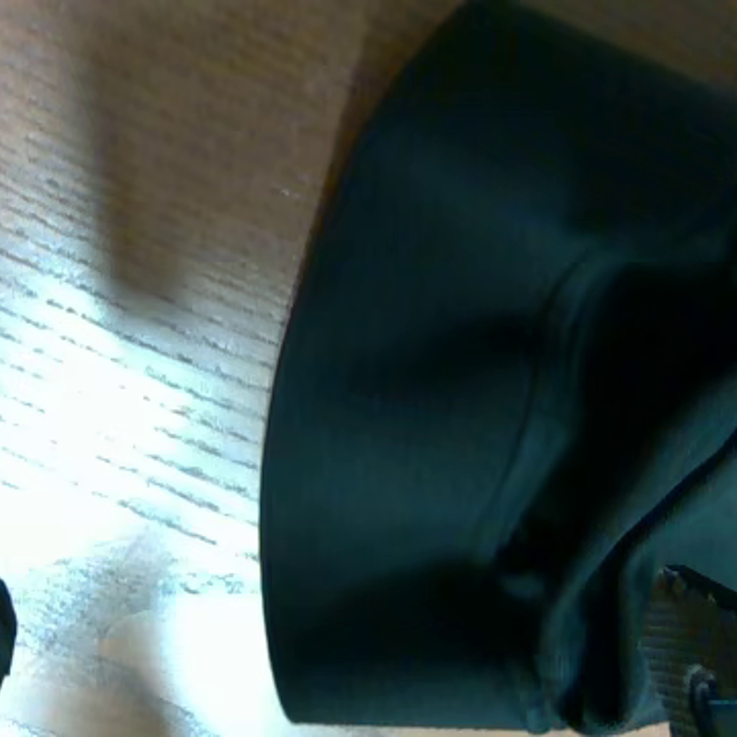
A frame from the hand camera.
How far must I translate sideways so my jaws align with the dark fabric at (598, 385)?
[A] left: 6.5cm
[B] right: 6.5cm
B
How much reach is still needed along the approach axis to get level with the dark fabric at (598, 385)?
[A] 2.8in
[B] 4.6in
A
